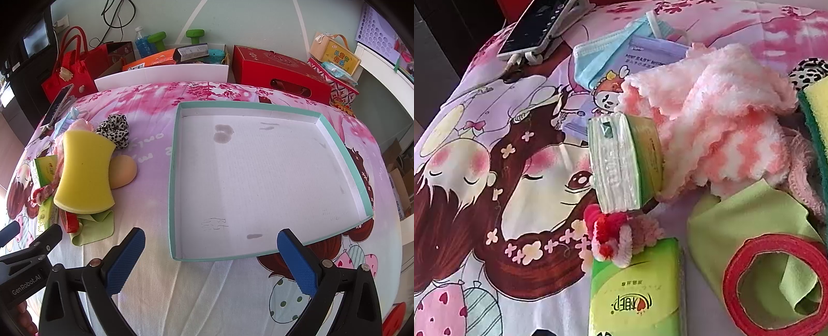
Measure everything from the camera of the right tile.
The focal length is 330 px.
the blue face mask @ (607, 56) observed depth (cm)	28.6
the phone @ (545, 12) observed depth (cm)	39.9
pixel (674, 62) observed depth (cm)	22.8
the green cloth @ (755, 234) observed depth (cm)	15.0
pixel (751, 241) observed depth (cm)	13.9
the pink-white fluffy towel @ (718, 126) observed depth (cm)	17.6
